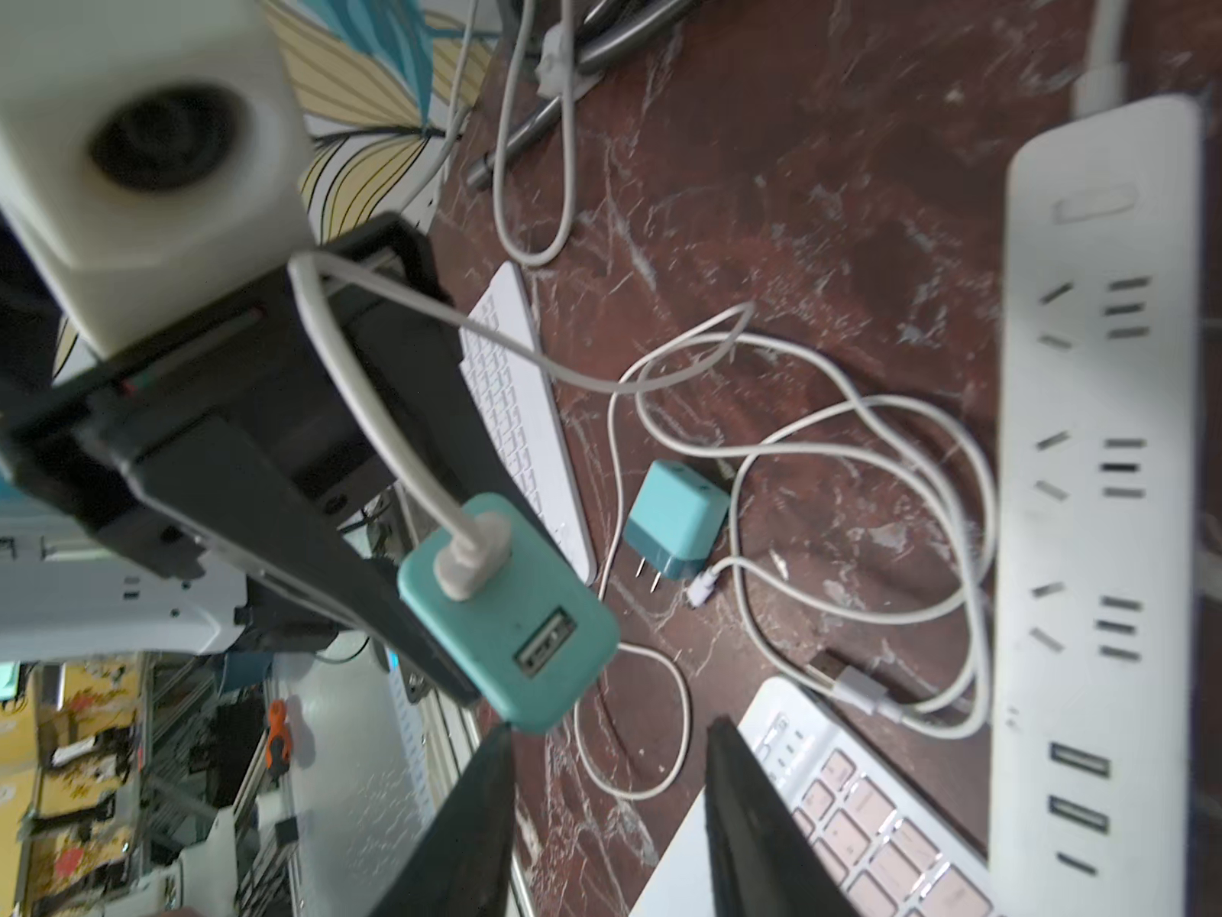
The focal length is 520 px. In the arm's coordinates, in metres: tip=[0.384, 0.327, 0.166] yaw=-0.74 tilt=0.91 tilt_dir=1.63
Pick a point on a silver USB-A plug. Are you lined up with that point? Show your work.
Silver USB-A plug: pixel (858, 683)
Spot straight below the gripper: (874, 624)
Gap right in the image ≈ -0.005 m
Gap up in the image ≈ -0.021 m
Image right, in the arm's axes = (cos(yaw), sin(yaw)) = (cos(-0.74), sin(-0.74)) = (0.738, -0.674)
Image up, in the arm's axes = (-sin(yaw), cos(yaw)) = (0.674, 0.738)
Move = gap right × image right + gap up × image up = -0.005 × (0.738, -0.674) + (-0.021) × (0.674, 0.738) = (-0.018, -0.012) m
Goal = tip + move = (0.384, 0.327) + (-0.018, -0.012) = (0.366, 0.315) m
Length of the move = √((-0.018)² + (-0.012)²) = 0.022 m
Lined up (within 0.02 m)? 0.022 ≥ 0.02, so no
